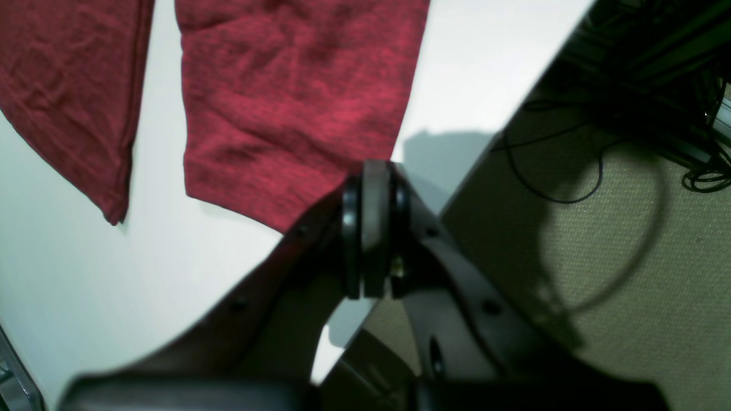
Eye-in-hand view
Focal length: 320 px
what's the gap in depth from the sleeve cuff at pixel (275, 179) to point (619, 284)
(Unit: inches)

about 20.6 inches

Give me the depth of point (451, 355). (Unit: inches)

about 2.6 inches

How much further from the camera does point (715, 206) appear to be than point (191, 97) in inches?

about 16.7 inches

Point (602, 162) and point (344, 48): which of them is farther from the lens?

point (602, 162)

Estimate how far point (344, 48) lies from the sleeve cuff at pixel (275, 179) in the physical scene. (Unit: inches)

about 2.8 inches

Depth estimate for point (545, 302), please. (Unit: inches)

about 30.0 inches

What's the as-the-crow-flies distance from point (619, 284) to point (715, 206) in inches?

about 9.2 inches

